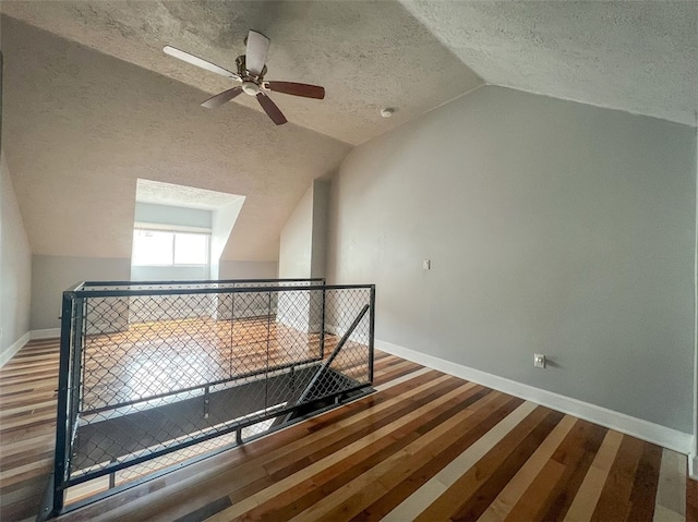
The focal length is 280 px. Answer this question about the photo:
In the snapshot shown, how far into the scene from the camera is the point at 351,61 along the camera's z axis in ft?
7.95

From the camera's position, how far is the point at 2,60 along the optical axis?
2.27m

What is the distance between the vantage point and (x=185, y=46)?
234cm

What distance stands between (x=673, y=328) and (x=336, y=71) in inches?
130

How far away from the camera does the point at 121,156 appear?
3.35m

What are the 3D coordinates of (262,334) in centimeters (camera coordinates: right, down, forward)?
(-144, 121, 459)

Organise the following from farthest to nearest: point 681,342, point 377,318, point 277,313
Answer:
point 277,313 → point 377,318 → point 681,342

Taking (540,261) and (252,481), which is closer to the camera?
(252,481)

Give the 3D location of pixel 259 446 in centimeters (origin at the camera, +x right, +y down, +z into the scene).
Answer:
(-58, 120, 178)

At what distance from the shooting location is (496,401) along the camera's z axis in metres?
2.46

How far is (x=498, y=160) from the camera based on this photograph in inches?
109

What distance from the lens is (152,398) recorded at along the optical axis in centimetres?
221

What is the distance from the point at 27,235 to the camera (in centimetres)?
375

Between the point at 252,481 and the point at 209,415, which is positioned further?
the point at 209,415

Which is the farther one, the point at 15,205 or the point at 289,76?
the point at 15,205

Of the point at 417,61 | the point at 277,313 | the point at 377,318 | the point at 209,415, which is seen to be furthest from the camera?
the point at 277,313

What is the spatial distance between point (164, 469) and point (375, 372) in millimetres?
1999

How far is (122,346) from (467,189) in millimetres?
4900

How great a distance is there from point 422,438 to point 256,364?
209 cm

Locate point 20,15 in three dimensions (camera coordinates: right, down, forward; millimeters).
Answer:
(-2451, -1829, 2061)

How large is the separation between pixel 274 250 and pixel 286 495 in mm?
5015

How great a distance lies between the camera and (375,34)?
211 cm

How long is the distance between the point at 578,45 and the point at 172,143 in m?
3.92
